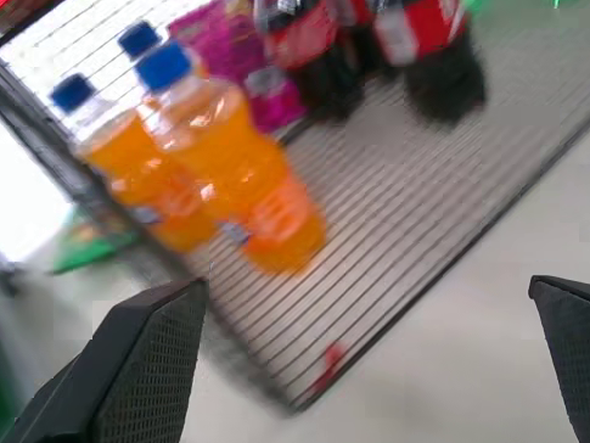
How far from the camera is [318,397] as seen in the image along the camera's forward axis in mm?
244

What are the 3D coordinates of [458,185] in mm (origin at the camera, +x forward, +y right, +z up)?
(307, 107, 23)

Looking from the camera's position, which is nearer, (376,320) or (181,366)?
(181,366)

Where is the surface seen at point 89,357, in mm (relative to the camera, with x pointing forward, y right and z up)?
(67, -28, -19)

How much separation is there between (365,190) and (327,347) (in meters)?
0.134

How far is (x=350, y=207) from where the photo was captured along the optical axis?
350 mm

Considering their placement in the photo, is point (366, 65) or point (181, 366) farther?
point (366, 65)

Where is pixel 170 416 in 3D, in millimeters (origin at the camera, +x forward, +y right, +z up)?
(80, -21, -33)

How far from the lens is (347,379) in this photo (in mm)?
243

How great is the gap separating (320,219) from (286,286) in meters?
0.051

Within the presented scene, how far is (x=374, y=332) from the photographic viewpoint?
0.840 ft

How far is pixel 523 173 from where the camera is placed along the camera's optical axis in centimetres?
28.3

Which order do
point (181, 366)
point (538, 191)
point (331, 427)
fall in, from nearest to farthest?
point (181, 366)
point (331, 427)
point (538, 191)

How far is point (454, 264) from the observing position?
10.29 inches

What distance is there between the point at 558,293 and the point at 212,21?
534 millimetres

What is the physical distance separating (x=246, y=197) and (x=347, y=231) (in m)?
0.082

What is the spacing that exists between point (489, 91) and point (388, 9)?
0.113 metres

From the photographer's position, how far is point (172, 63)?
0.836 ft

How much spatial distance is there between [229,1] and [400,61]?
0.957 ft

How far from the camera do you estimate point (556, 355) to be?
3.56 inches

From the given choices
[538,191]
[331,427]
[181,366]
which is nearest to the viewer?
[181,366]

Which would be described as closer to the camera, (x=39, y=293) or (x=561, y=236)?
(x=561, y=236)

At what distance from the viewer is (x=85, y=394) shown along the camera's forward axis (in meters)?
0.060
